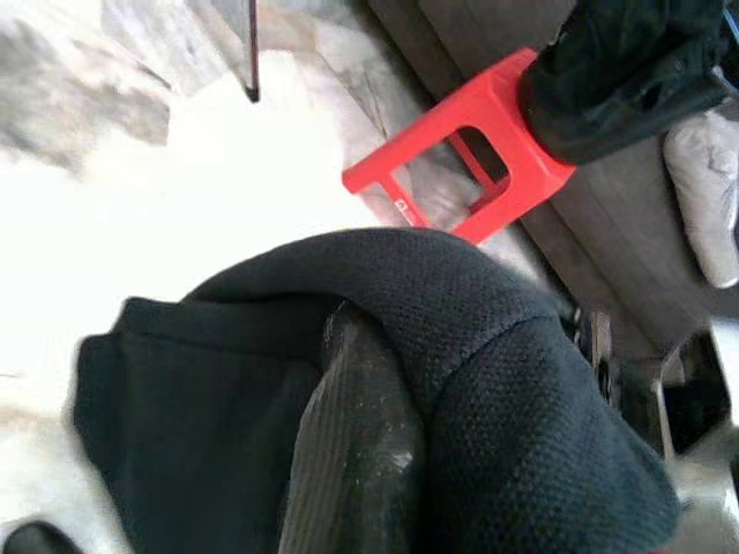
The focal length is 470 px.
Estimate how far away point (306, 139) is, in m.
1.08
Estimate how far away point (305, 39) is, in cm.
115.8
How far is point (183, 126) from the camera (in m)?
0.92
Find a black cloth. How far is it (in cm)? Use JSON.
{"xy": [539, 418], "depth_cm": 5.8}
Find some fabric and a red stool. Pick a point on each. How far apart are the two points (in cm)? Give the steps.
Fabric: pixel (701, 144), depth ≈ 105.0 cm
Red stool: pixel (486, 104), depth ≈ 85.9 cm
Gap in the image plane ≈ 52.7 cm
Depth gap = 105.0 − 85.9 = 19.1 cm
Distance = √(gap in the image plane² + depth gap²) = √(52.7² + 19.1²) = 56.1 cm
